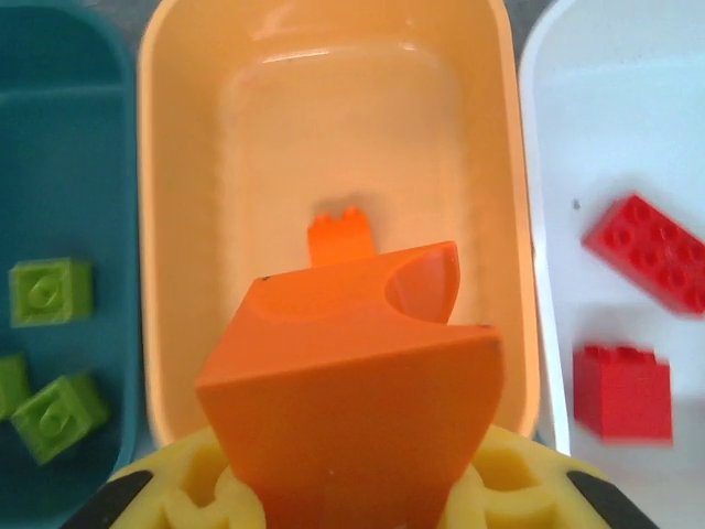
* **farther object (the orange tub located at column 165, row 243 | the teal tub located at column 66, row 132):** teal tub
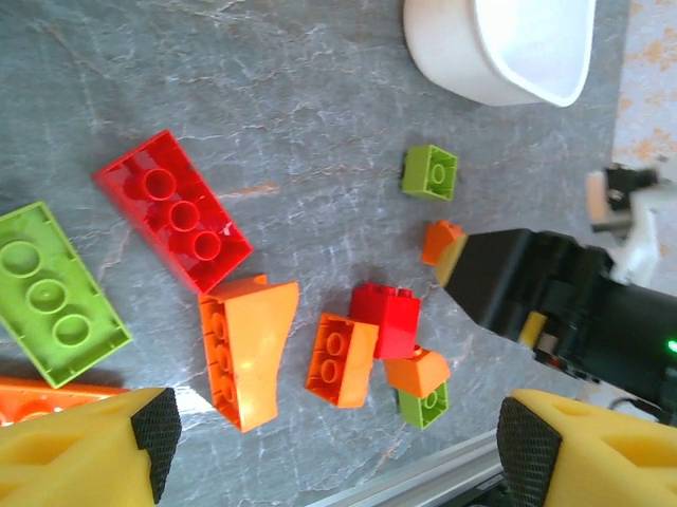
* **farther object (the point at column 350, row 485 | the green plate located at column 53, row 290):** point at column 350, row 485
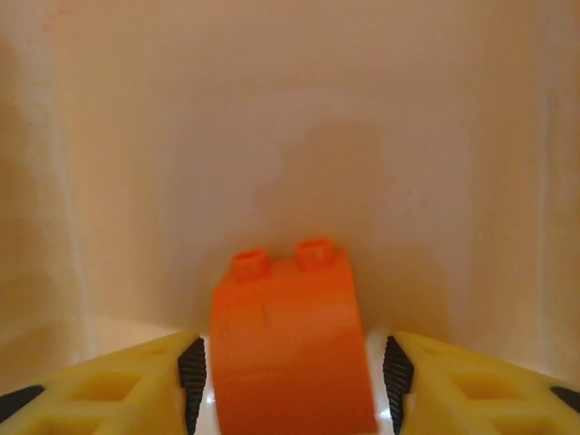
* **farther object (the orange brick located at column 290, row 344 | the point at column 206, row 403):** point at column 206, row 403
